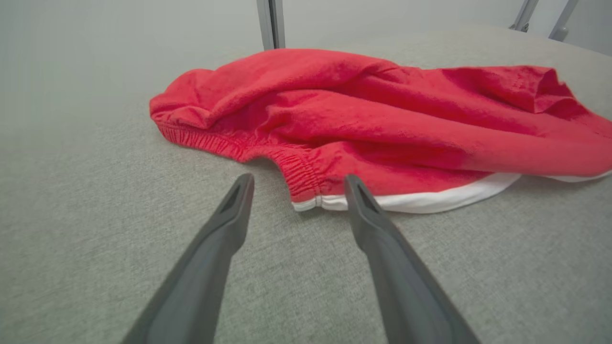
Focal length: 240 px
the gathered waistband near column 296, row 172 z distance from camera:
134 mm.
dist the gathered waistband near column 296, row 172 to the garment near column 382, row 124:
59 mm.
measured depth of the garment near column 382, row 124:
139 mm.
